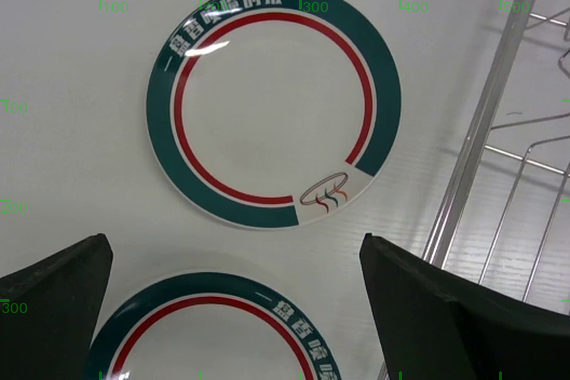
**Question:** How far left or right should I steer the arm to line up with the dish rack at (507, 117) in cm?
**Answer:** right: 20.7 cm

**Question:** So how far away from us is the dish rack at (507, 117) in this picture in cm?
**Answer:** roughly 32.6 cm

